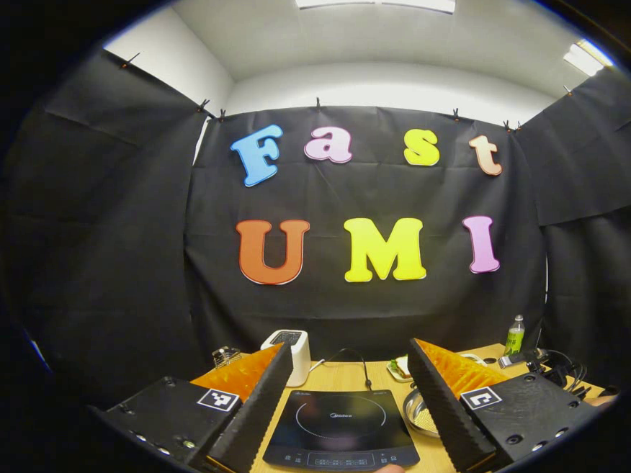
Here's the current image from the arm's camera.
**What is the depth value of pixel 204,366? Tell me briefly.**
31.3 in or so.

**How far away does pixel 531,208 sit from the point where this was shot? Answer in a sentence.**
Pixel 531,208 sits about 32.3 in away.

**what's the gap in depth from pixel 367,165 to pixel 247,98
Tell me briefly.**
30.2 in farther.

**i need the depth for pixel 252,175
Tell me briefly.**
Looks like 40.2 in.

**How far into the scene is pixel 233,186, counting from the camera? Tell me briefly.**
Somewhere near 39.8 in.

**From where this photo was taken, how far away is pixel 325,138? Tell me briefly.**
Roughly 41.7 in from the viewpoint.

**Find the distance between pixel 233,186 and pixel 204,366. Tell me briefly.**
Around 37.4 in, point to point.

